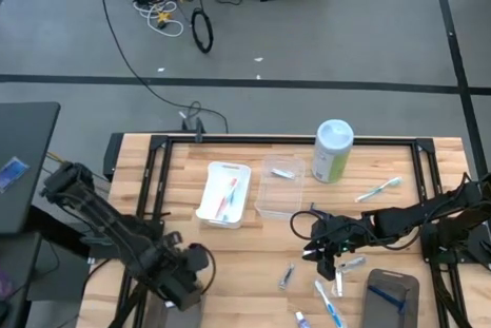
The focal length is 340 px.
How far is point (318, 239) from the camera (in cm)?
80.4
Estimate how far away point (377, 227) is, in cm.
77.5
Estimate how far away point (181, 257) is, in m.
0.77
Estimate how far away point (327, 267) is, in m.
0.81
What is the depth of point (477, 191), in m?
0.67
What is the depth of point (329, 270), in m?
0.81
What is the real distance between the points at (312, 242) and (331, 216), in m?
0.09
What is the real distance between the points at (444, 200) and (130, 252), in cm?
63.3
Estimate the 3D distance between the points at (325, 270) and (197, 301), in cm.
30.6
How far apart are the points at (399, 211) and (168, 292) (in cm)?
52.3
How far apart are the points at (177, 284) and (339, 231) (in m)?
0.36
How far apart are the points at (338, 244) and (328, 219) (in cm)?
9.1
